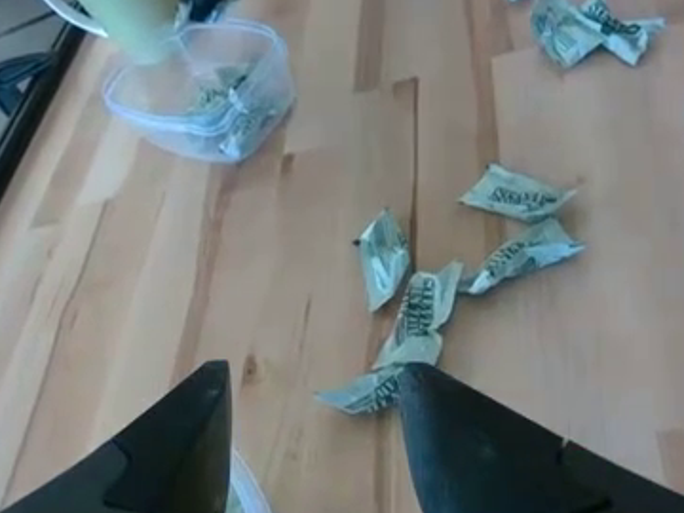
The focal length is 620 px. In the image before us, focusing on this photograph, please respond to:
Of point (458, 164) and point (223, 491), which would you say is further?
point (458, 164)

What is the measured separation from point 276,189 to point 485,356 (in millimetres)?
173

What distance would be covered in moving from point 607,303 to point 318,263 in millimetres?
140

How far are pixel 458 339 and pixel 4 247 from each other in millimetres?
360

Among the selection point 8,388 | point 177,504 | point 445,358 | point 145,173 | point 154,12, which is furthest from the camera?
point 154,12

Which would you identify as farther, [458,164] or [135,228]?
[135,228]

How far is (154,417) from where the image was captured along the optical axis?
7.9 cm

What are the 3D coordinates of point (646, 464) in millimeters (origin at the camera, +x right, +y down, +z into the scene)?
(106, 74, 228)

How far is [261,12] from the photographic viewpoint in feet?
1.701

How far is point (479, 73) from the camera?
38.2 cm

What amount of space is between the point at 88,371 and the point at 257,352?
111mm

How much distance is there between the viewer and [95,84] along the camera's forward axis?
0.556 meters

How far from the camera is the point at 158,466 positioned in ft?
0.214

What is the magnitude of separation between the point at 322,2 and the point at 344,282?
0.274 m

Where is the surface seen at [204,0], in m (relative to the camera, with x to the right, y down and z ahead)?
(-0.083, -0.153, 0.366)

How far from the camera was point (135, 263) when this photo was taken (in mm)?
387

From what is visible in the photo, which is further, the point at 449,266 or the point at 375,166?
the point at 375,166

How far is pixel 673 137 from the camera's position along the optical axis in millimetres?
309

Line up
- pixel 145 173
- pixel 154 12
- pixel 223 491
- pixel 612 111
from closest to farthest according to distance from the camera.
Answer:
1. pixel 223 491
2. pixel 612 111
3. pixel 145 173
4. pixel 154 12

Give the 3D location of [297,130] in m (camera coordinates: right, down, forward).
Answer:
(-0.031, -0.083, 0.411)

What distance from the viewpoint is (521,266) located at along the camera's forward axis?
0.285 metres

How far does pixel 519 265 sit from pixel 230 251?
0.165 m

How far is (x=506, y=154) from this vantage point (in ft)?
1.105
